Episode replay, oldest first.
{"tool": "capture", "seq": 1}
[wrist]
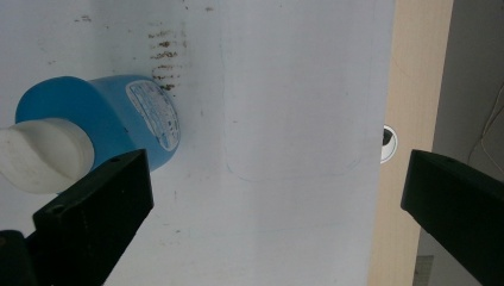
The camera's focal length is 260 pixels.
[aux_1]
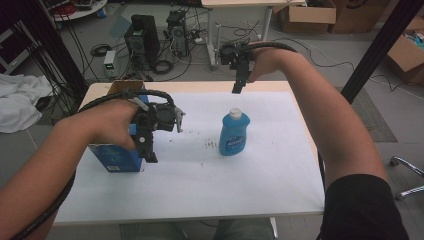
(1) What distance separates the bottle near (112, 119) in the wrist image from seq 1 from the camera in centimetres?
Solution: approx. 13.9 cm
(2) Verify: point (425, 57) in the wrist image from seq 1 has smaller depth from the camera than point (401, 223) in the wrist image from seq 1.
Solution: yes
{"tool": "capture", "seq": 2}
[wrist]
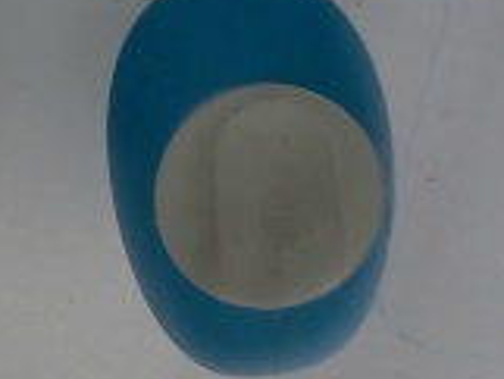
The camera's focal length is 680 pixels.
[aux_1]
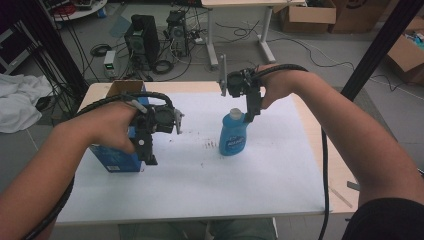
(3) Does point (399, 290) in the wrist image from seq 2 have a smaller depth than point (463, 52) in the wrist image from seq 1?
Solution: yes
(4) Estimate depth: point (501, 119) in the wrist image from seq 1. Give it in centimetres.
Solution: approx. 113.6 cm
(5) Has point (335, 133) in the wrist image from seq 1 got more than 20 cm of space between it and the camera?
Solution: yes
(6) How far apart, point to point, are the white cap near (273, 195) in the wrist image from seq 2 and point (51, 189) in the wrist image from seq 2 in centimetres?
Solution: approx. 21.2 cm
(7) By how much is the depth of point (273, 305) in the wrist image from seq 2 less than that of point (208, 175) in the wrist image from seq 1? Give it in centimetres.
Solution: 22.1 cm
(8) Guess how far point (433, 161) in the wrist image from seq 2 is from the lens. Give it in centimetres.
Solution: approx. 29.4 cm
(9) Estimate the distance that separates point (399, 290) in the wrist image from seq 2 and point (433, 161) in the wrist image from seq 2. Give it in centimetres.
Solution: approx. 5.8 cm
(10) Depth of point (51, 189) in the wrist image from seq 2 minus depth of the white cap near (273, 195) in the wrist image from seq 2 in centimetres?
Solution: approx. 19.4 cm
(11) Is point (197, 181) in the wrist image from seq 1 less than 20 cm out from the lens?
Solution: no
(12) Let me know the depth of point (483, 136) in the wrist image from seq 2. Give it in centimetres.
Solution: approx. 29.3 cm
